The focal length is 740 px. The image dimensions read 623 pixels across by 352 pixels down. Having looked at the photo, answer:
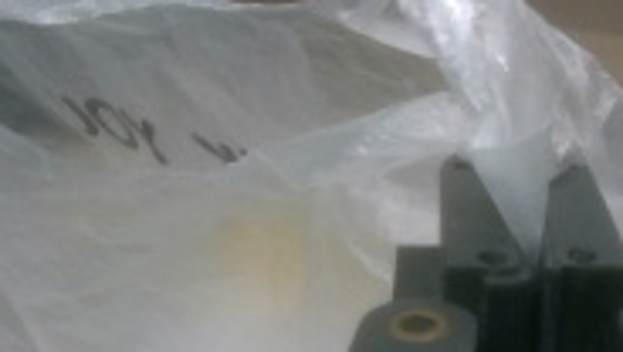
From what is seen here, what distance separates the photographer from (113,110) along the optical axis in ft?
0.729

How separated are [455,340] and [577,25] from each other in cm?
170.2

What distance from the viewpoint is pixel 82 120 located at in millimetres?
224

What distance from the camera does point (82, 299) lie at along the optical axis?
0.219 metres

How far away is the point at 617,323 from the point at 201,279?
14.9cm

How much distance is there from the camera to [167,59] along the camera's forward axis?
219mm

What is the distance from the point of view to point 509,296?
0.080 m

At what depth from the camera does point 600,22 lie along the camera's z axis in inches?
62.41

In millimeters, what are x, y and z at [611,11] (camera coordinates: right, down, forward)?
(672, -370, 1561)

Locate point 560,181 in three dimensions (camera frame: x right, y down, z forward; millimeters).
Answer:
(38, 1, 109)

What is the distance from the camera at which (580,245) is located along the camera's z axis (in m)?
0.082

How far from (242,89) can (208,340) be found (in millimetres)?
69

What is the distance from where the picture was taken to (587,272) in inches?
3.05

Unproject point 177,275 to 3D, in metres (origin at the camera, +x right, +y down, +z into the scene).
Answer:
(-0.035, 0.027, 0.208)

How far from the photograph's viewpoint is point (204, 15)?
21.5 centimetres
